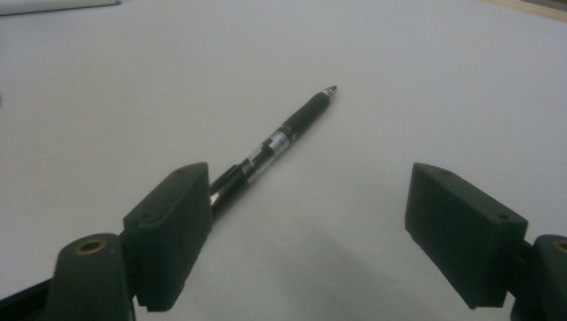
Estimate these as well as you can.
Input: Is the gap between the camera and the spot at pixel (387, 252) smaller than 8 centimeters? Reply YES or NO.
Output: NO
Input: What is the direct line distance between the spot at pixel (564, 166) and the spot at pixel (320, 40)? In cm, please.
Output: 18.8 centimeters
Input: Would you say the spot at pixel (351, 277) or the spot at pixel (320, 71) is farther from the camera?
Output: The spot at pixel (320, 71)
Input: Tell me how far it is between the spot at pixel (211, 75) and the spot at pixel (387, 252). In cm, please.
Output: 16.9 centimeters
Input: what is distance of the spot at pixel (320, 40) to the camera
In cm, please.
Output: 25.1 centimeters
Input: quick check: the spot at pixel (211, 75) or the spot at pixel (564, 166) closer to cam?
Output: The spot at pixel (564, 166)
